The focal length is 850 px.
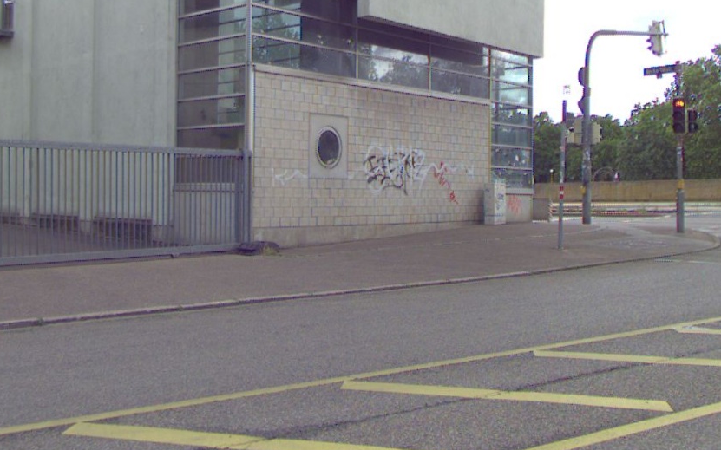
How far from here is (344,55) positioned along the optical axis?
20.0m

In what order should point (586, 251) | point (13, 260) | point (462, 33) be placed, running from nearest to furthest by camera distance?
1. point (13, 260)
2. point (586, 251)
3. point (462, 33)

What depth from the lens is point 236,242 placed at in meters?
16.8

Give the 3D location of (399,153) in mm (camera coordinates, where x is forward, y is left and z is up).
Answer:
(21561, -917, 1722)

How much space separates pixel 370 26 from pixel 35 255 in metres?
10.2

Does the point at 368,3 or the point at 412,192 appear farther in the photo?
the point at 412,192

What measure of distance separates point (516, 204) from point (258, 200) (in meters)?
10.9

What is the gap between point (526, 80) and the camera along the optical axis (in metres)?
26.5

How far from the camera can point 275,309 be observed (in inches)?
379

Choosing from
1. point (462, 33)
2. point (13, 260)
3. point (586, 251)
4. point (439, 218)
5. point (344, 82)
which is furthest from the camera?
point (439, 218)

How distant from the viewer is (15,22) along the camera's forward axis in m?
22.7

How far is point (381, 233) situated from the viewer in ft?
64.0

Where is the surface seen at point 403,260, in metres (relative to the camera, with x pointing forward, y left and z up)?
(14.91, -0.69, -0.58)

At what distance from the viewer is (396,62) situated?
2196 centimetres

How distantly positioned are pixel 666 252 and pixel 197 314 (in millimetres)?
10241

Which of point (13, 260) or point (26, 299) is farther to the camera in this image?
point (13, 260)

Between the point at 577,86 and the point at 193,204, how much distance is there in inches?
547

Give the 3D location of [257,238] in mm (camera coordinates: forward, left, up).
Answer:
(16826, 2063, -244)

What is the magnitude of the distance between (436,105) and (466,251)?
7360 millimetres

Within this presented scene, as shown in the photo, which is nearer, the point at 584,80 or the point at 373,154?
the point at 373,154

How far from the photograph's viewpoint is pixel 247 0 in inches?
680

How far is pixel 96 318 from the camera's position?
9.01 m

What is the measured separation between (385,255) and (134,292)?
5.88 meters
